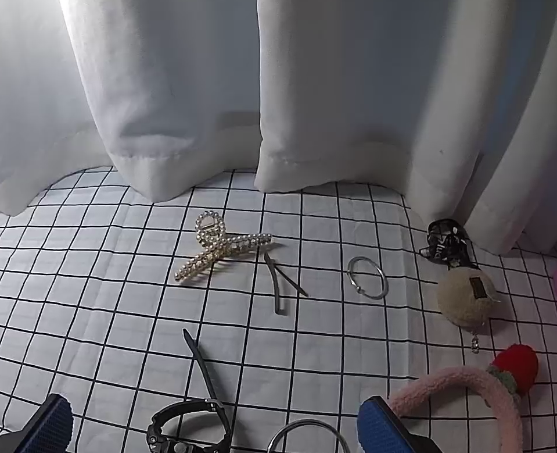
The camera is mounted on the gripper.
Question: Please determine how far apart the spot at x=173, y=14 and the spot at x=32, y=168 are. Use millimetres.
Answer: 300 millimetres

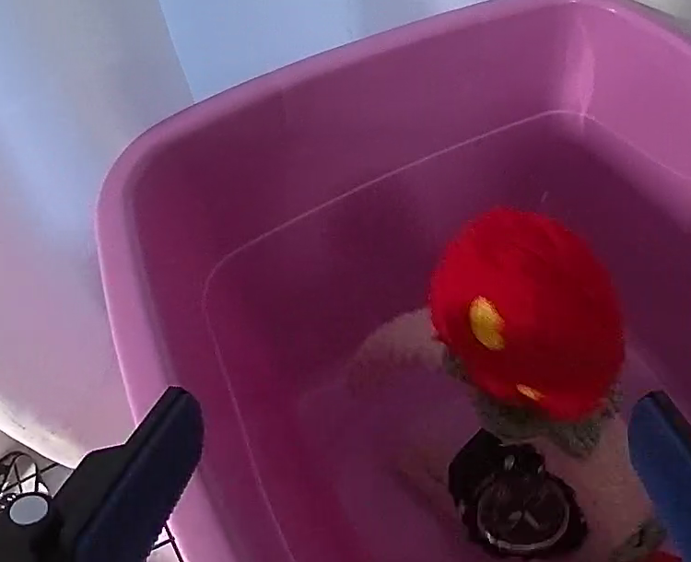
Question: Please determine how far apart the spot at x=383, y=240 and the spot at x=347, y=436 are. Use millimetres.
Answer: 111 millimetres

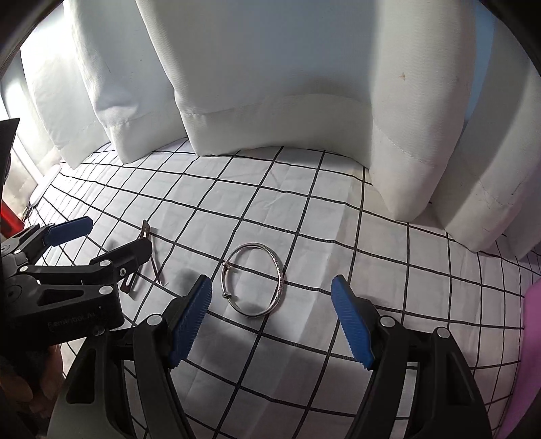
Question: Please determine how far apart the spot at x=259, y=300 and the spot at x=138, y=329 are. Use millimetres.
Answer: 82 millimetres

